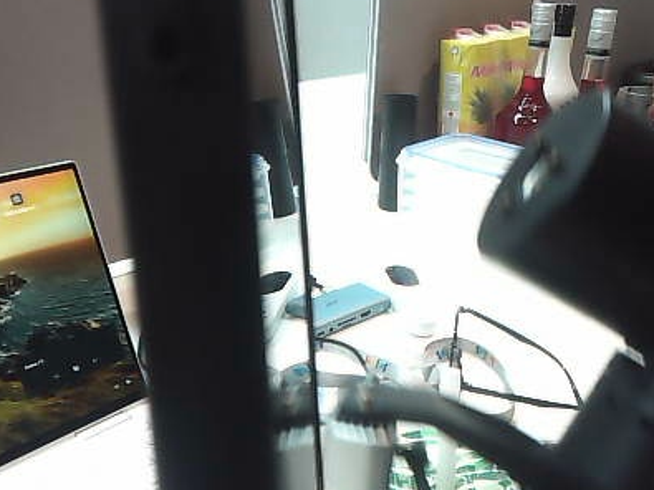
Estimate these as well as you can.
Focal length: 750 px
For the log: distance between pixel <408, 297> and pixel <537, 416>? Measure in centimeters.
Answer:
About 20.2 cm.
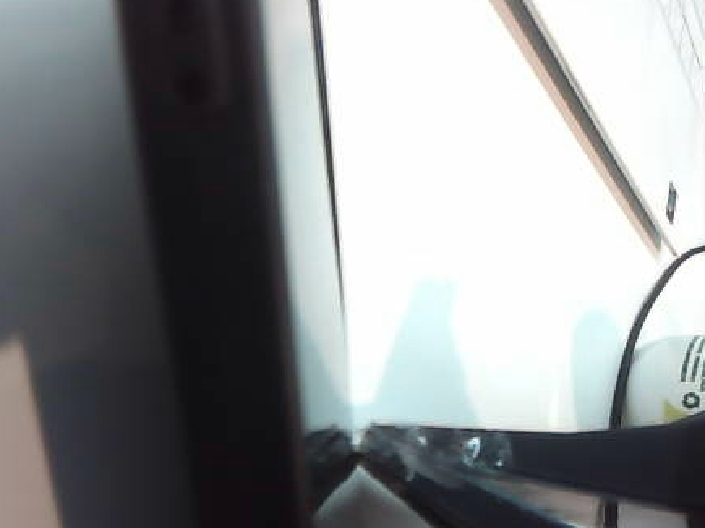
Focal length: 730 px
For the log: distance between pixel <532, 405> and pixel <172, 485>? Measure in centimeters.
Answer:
About 14.3 cm.
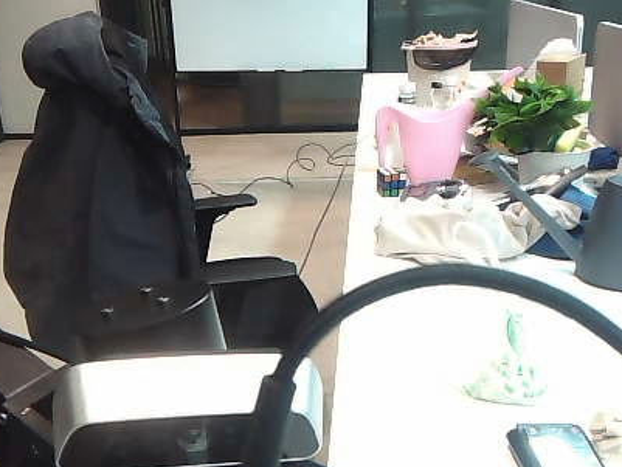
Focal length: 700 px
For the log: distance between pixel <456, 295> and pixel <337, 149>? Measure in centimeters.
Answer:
About 368.2 cm.
